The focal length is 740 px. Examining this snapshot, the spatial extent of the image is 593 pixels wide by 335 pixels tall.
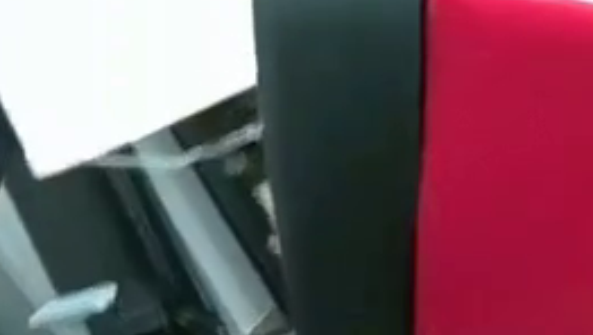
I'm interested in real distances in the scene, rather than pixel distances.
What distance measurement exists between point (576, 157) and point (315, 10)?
2.1cm

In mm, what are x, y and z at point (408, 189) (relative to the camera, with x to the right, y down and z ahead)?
(8, 2, 53)

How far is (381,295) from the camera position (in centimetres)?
5.5

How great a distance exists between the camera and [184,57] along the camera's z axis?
18.15 inches

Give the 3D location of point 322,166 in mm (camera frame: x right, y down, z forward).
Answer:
(2, 0, 54)

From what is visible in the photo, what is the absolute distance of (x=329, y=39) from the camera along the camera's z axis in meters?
0.053

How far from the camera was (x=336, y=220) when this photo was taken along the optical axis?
0.055m

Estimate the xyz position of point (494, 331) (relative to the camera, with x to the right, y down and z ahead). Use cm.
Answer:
(1.5, 1.3, 5.5)

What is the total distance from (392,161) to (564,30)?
15 mm

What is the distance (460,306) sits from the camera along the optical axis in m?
0.055

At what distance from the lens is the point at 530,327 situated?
55mm

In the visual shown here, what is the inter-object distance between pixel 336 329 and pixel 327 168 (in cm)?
1.3

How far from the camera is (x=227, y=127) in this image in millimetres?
565

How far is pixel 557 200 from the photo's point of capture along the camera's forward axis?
0.172 ft

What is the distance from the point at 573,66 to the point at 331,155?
19 mm

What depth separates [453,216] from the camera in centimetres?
5.3
